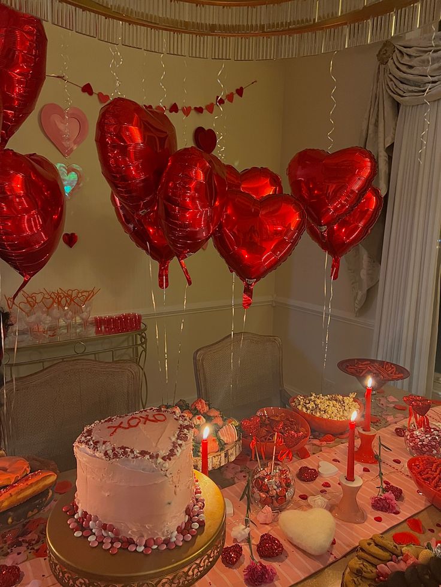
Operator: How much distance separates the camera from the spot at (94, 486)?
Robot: It's 163.1 centimetres away.
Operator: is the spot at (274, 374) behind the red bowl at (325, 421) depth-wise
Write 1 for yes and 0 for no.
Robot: 1
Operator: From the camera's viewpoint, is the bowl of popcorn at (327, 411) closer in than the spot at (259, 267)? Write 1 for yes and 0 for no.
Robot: 0
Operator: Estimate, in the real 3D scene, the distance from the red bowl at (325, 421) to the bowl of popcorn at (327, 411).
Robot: My estimate is 5.4 centimetres.
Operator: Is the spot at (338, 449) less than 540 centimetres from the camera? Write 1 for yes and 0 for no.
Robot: 1
